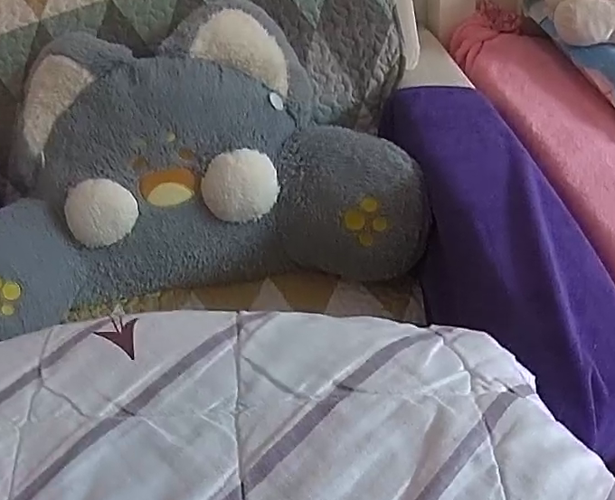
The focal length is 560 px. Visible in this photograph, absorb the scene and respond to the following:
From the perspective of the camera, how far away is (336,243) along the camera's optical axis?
2.253ft

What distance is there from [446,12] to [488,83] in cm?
19.5

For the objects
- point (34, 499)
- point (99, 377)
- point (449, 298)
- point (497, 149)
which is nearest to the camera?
point (34, 499)

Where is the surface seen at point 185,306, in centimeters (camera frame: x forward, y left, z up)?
(74.7, 16.5, -7.5)

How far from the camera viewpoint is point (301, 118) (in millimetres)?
734

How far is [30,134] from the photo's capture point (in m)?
0.694

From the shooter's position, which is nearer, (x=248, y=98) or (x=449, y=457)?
(x=449, y=457)

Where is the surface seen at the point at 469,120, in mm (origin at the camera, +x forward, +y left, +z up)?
(697, -212, 174)

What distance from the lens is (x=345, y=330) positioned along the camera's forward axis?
276mm

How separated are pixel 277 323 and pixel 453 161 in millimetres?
422

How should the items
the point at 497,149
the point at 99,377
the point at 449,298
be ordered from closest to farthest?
1. the point at 99,377
2. the point at 449,298
3. the point at 497,149

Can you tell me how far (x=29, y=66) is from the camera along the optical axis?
734 millimetres

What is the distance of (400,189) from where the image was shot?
64.6 cm

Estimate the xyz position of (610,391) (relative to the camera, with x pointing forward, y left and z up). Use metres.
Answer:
(0.404, -0.254, -0.101)

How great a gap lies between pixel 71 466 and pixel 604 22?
2.891ft

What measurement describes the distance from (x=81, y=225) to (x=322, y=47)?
416 millimetres

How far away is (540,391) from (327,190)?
351 mm

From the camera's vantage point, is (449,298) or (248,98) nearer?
(449,298)

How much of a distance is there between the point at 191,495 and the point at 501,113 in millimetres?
713

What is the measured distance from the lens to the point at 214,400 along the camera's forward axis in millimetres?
244

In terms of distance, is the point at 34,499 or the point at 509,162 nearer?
the point at 34,499

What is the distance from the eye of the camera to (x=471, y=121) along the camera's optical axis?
2.284ft

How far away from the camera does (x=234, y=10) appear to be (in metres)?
0.699
